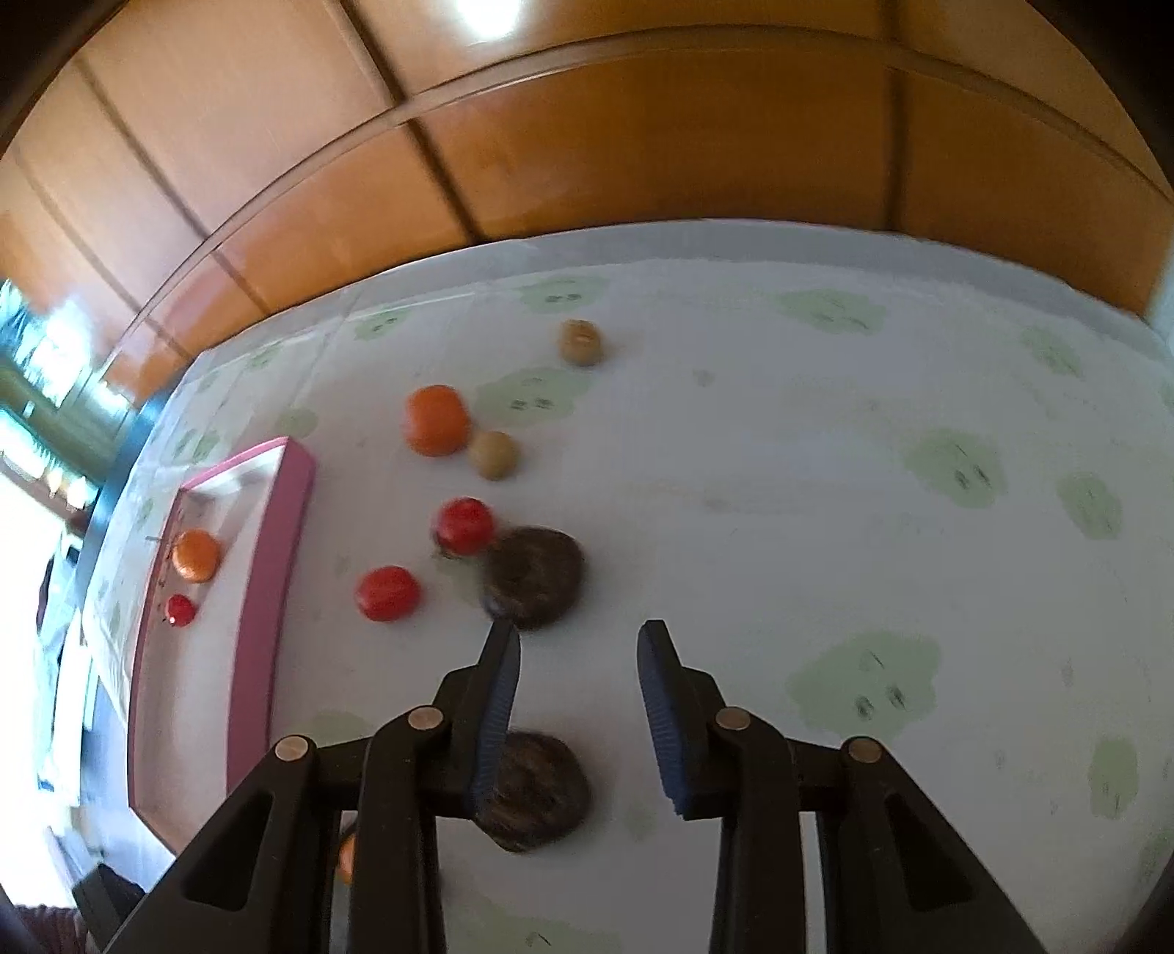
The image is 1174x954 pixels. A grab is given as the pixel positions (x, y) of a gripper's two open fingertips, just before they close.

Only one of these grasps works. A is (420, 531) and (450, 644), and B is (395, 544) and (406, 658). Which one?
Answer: B

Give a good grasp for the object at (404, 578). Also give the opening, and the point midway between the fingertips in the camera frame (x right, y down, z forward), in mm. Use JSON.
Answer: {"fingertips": [[394, 559], [400, 642]], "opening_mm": 44, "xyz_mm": [-87, 42, 203]}

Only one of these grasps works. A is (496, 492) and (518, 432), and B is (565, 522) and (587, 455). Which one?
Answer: A

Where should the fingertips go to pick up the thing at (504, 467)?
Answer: [[464, 490], [532, 432]]

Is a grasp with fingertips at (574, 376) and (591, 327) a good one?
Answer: Yes

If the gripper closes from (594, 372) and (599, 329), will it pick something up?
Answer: Yes

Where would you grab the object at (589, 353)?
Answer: [[529, 363], [638, 337]]

